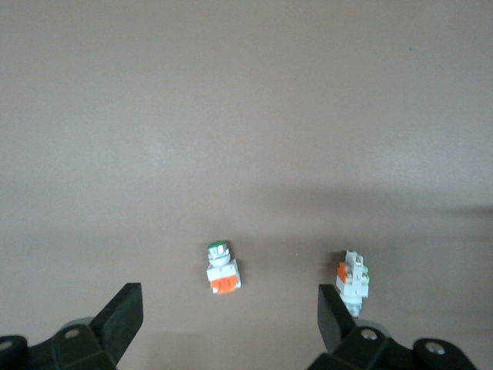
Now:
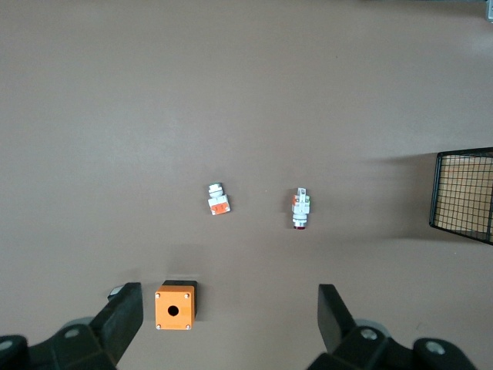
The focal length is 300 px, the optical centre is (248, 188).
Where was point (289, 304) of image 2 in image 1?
out of view
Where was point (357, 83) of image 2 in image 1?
[442, 90]
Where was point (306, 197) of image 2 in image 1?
[364, 270]
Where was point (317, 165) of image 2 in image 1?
[378, 216]
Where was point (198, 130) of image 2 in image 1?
[193, 159]
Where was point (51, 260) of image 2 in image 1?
out of view
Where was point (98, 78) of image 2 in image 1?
[41, 75]
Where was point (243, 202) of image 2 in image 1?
[260, 271]
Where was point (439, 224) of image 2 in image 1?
out of view
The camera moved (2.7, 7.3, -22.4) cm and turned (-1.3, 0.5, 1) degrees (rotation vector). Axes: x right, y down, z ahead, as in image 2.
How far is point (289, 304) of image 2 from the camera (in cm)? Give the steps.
Same point in image 1: out of view, so can't triangulate
Depth ≈ 64.6 cm
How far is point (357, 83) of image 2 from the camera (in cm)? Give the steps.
Same point in image 1: (442, 90)
Lens distortion: small
Corrected for the turn = (442, 90) rotated by (1.3, -0.5, -1) degrees = (438, 80)
Disparity in x = 438 − 357 = 81 px
Pixels from centre = 438 − 248 = 190 px
Depth = (focal length × move right − pixels from centre × move ahead) ÷ disparity = (300 × 2.7 − 190 × (-22.4)) ÷ 81 = (810 − (-4256)) ÷ 81 = 5066 ÷ 81 = 62.5 cm
